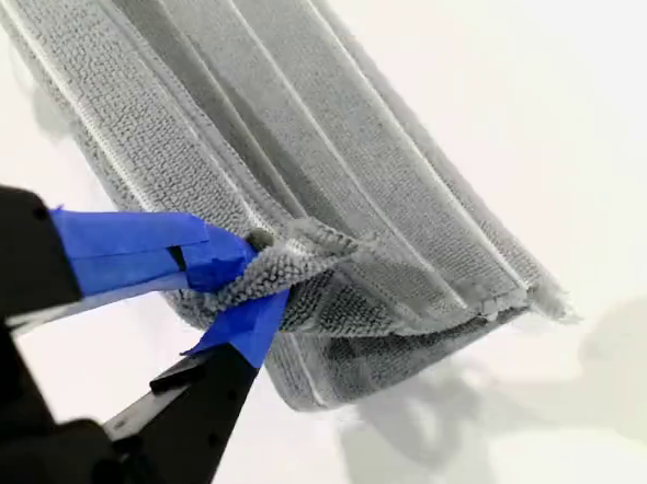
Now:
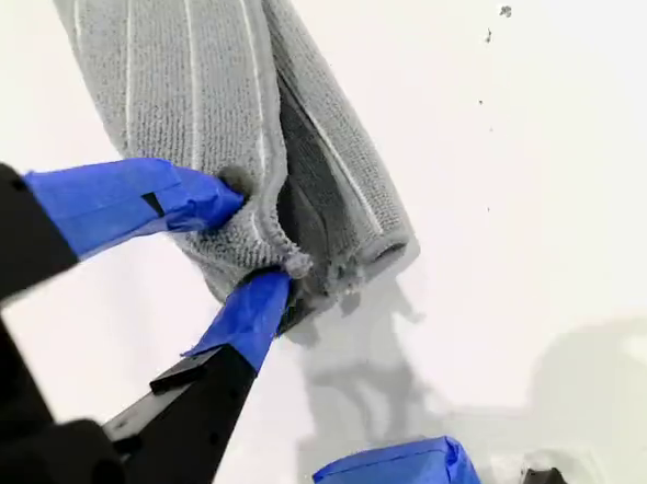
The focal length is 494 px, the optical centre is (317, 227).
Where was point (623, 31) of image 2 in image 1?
out of view
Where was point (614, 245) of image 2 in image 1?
out of view
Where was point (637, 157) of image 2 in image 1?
out of view
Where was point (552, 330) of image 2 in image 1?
out of view
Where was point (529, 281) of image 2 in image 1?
out of view
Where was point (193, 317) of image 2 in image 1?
[305, 472]
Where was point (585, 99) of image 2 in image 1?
out of view
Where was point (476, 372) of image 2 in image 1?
out of view
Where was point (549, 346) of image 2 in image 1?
out of view
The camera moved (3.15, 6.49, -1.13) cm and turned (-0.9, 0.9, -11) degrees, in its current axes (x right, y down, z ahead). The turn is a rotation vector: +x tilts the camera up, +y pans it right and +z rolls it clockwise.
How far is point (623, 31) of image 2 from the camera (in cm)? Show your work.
Match in image 1: out of view, so can't triangulate
Estimated depth ~ 14.5 cm
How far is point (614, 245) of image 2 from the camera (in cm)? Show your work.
Match in image 1: out of view, so can't triangulate
Estimated depth ~ 14.9 cm
